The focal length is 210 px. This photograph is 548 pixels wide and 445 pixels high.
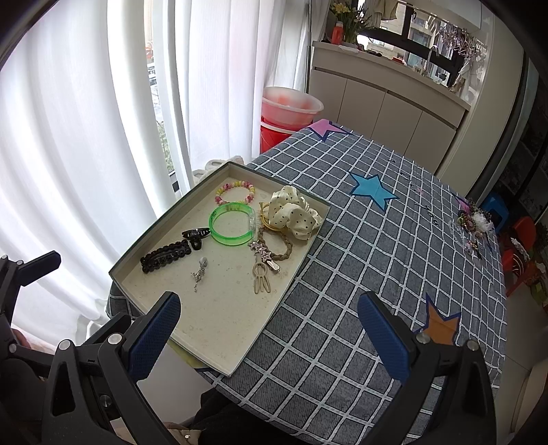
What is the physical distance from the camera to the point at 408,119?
1057 millimetres

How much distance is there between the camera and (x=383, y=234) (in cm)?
34.6

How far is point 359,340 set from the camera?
0.765 feet

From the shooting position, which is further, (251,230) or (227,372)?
(251,230)

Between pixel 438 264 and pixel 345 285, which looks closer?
pixel 345 285

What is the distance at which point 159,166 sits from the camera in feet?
2.03

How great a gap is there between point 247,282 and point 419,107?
1.55 meters

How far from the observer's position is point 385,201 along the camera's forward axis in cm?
40.2

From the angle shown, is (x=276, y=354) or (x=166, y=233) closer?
(x=276, y=354)

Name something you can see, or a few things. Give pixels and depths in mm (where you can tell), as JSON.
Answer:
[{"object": "shallow beige tray", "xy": [268, 313]}, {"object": "black beaded clip", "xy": [166, 255], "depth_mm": 278}, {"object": "green bangle", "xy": [232, 224]}, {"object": "bead bracelet", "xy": [235, 192]}, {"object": "silver charm", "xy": [200, 272], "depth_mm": 272}, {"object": "dotted cream scrunchie", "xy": [294, 212], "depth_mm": 282}]

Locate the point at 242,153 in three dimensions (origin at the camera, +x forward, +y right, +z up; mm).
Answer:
(1087, -141, 436)

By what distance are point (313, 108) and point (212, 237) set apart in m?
1.13

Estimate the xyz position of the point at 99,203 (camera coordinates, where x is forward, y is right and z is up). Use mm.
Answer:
(470, -499, 90)

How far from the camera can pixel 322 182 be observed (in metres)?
0.42

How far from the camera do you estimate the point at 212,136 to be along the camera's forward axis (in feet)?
2.87

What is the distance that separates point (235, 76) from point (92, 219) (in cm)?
78.2

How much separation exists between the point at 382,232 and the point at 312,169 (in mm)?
205

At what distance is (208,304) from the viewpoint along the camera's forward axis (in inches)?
9.83
